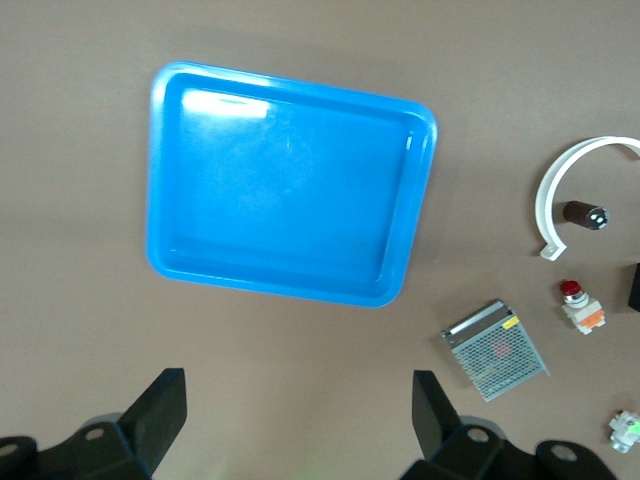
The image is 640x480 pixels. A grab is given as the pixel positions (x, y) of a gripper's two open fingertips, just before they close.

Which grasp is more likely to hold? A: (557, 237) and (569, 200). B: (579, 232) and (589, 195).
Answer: B

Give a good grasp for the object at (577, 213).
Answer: [[573, 231], [590, 195]]

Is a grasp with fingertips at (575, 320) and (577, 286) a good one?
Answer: No

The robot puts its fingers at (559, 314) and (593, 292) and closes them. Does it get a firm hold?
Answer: Yes

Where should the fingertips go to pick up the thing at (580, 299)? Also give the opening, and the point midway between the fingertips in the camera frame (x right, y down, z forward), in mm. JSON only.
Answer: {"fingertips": [[558, 316], [595, 293]], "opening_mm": 60, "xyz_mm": [367, 87, 557]}

